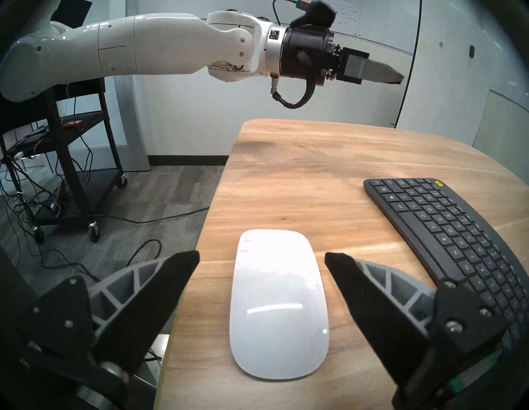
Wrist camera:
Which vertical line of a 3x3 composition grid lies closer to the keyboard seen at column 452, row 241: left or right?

right

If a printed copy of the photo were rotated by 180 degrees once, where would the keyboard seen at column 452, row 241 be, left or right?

left

